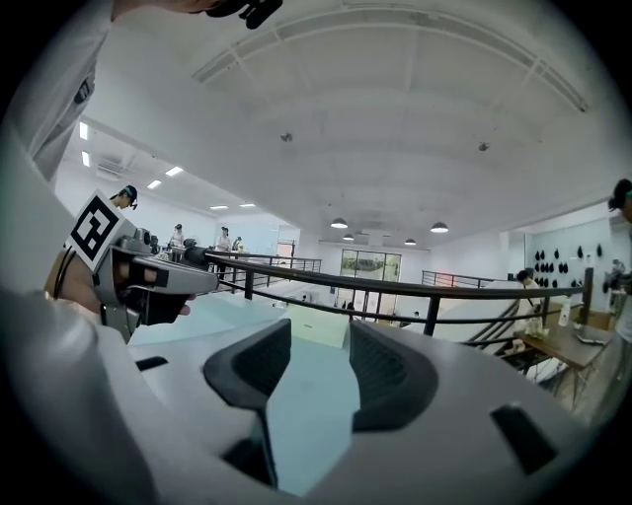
Compare the spot at (x=256, y=192) with the spot at (x=329, y=374): which one is closer to the camera?
the spot at (x=329, y=374)
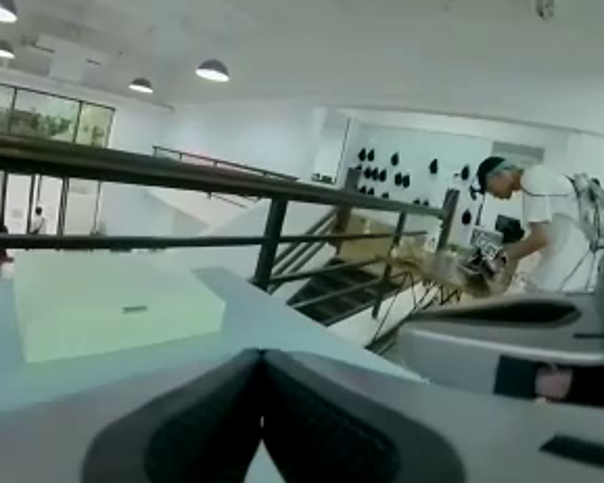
Compare the spot at (x=370, y=99) with the spot at (x=485, y=76): which one is closer to the camera?
the spot at (x=485, y=76)
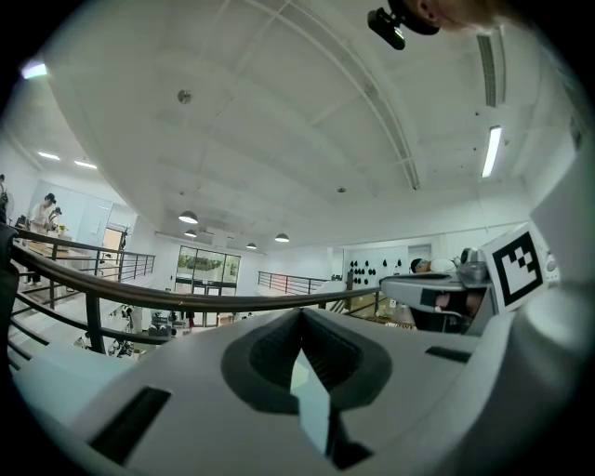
Compare the spot at (x=243, y=256) with the spot at (x=382, y=138): which one is closer to the camera?
the spot at (x=382, y=138)
